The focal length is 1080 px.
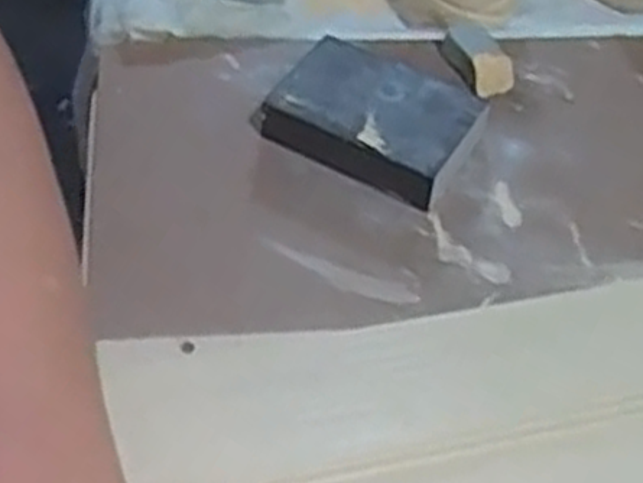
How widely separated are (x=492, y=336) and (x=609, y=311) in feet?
0.151

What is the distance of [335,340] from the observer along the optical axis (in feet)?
1.247

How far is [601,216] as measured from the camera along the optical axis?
0.548 metres

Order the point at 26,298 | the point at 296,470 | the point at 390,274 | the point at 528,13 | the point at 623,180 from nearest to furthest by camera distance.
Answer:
the point at 26,298, the point at 296,470, the point at 390,274, the point at 623,180, the point at 528,13

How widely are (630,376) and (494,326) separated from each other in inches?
1.93

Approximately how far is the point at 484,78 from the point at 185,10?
187 mm

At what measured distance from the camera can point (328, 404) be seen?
1.179ft

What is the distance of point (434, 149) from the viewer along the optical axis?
0.534 meters

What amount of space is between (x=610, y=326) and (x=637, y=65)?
0.296 meters

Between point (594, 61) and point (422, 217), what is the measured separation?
0.174 m

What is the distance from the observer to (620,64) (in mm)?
633

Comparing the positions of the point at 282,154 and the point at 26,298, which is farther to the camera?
the point at 282,154

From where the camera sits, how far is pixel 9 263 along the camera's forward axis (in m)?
0.311

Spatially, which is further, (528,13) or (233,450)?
(528,13)

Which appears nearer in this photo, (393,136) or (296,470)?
(296,470)

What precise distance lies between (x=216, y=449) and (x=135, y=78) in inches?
11.96

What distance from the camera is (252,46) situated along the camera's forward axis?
2.047ft

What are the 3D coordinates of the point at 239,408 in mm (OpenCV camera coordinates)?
(-27, 55, 356)

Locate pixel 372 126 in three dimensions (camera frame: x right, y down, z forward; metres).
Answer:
(0.025, -0.058, 0.542)

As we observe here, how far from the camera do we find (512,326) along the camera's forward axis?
14.98 inches

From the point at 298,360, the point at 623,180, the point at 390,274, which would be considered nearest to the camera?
the point at 298,360

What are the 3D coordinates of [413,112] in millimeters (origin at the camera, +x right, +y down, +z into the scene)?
(48, -67, 554)

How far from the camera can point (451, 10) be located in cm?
63.5
